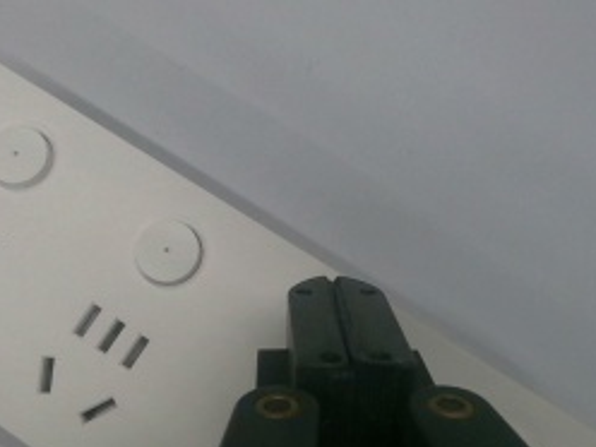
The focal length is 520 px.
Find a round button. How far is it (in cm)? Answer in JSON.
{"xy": [167, 251], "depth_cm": 11.5}
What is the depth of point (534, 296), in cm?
14.7
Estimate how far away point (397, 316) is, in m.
0.109
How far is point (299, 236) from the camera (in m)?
0.148
